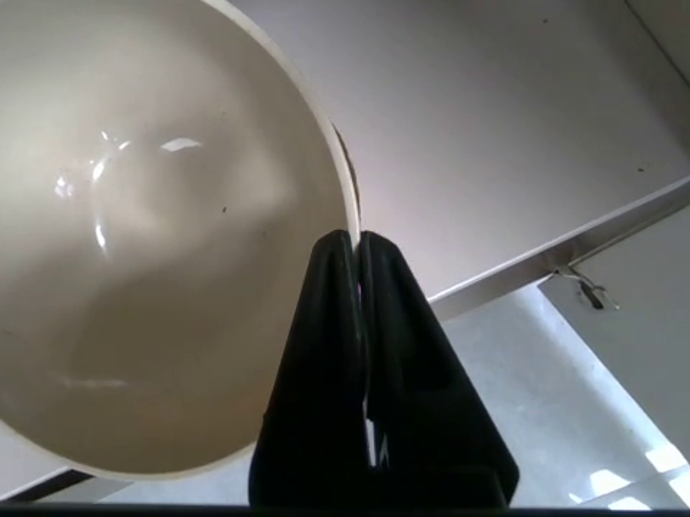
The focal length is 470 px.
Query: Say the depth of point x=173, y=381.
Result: 0.169 meters
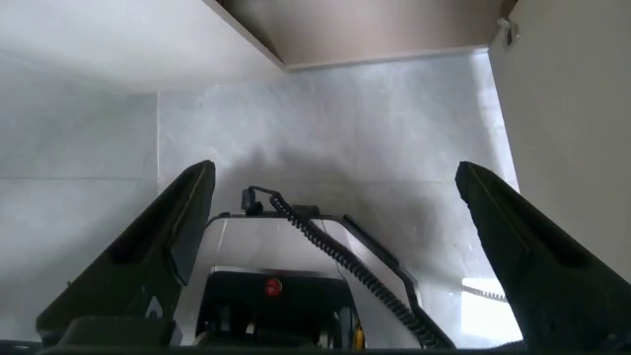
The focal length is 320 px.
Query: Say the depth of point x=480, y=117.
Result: 0.664 meters
